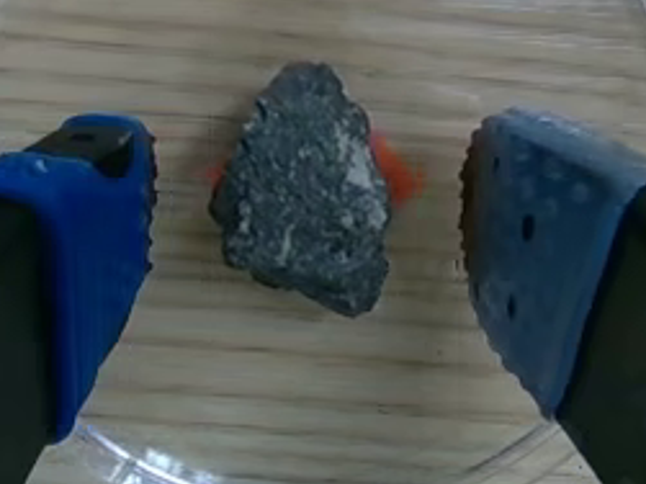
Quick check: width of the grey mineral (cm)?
1.9 centimetres

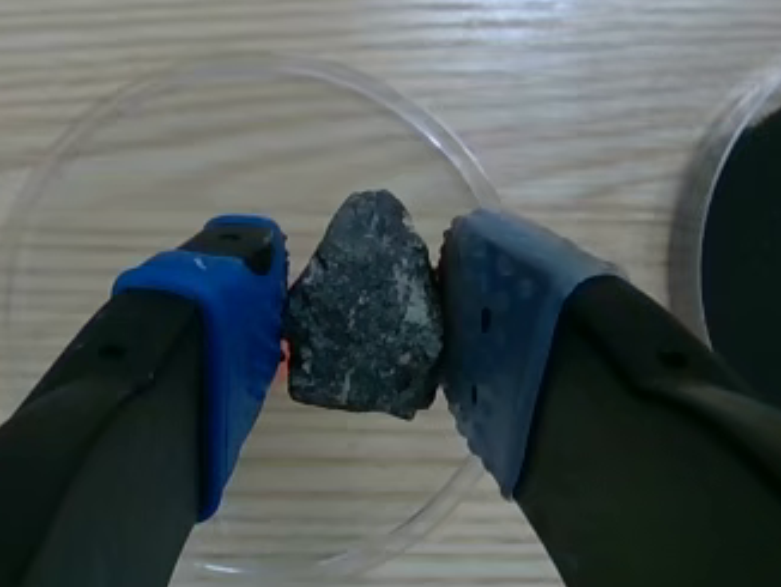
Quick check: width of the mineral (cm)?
2.2 centimetres

